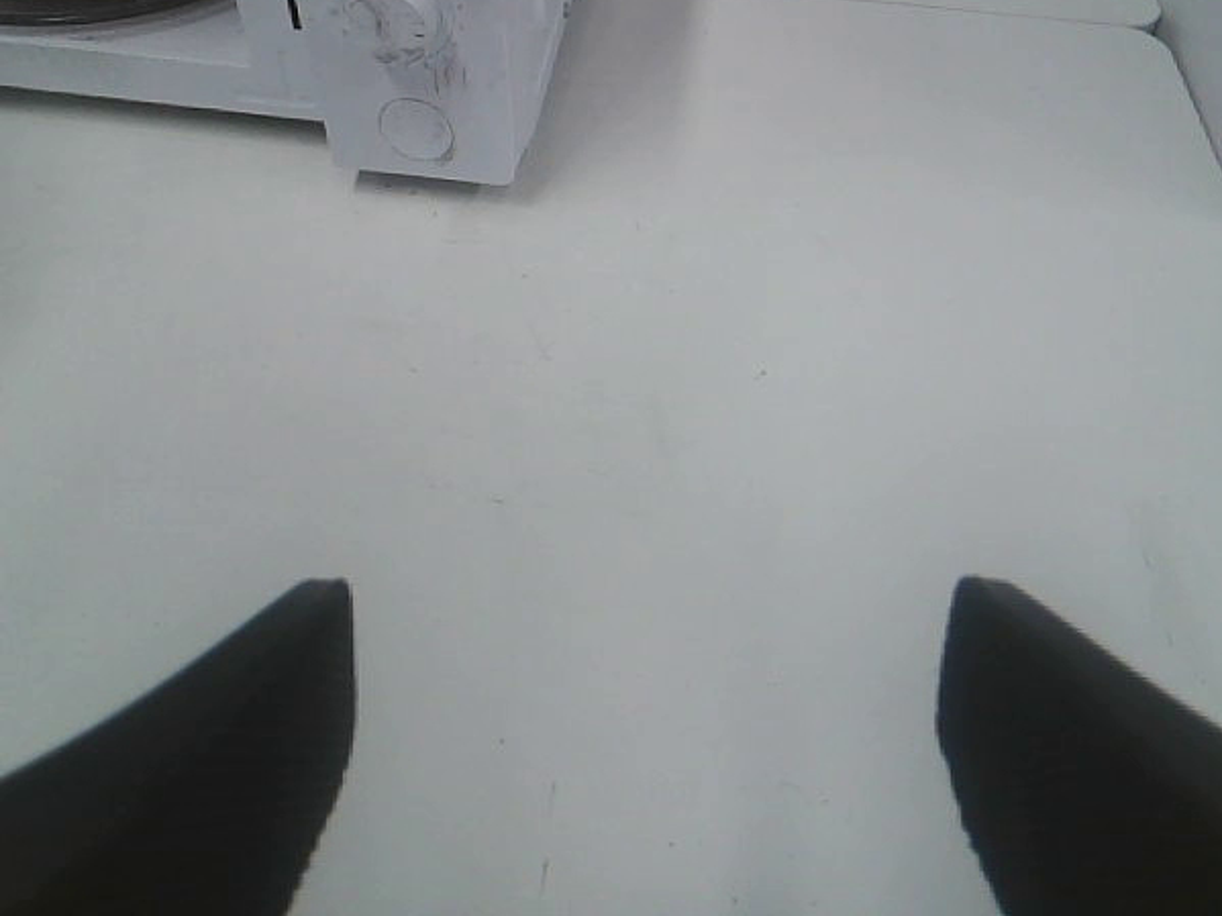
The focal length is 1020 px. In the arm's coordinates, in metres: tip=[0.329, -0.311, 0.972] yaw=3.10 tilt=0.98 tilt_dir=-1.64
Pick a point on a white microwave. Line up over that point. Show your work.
White microwave: pixel (415, 43)
Where the gripper would land: below the image
Offset right in the image ≈ -0.087 m
Offset up in the image ≈ 0.332 m
Image right, in the arm's axes = (cos(yaw), sin(yaw)) = (cos(3.10), sin(3.10)) = (-0.999, 0.042)
Image up, in the arm's axes = (-sin(yaw), cos(yaw)) = (-0.042, -0.999)
Move = offset right × image right + offset up × image up = -0.087 × (-0.999, 0.042) + 0.332 × (-0.042, -0.999) = (0.073, -0.335) m
Goal = tip + move = (0.329, -0.311) + (0.073, -0.335) = (0.402, -0.646) m
Length of the move = √(0.073² + (-0.335)²) = 0.343 m
Lined up to begin with (within 0.02 m)? 0.343 ≥ 0.02, so no
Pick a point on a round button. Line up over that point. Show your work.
Round button: pixel (415, 125)
Where the gripper would land: below the image
Offset right in the image ≈ -0.095 m
Offset up in the image ≈ 0.345 m
Image right, in the arm's axes = (cos(yaw), sin(yaw)) = (cos(3.10), sin(3.10)) = (-0.999, 0.042)
Image up, in the arm's axes = (-sin(yaw), cos(yaw)) = (-0.042, -0.999)
Move = offset right × image right + offset up × image up = -0.095 × (-0.999, 0.042) + 0.345 × (-0.042, -0.999) = (0.080, -0.349) m
Goal = tip + move = (0.329, -0.311) + (0.080, -0.349) = (0.409, -0.660) m
Length of the move = √(0.080² + (-0.349)²) = 0.358 m
Lined up to begin with (within 0.02 m)? 0.358 ≥ 0.02, so no
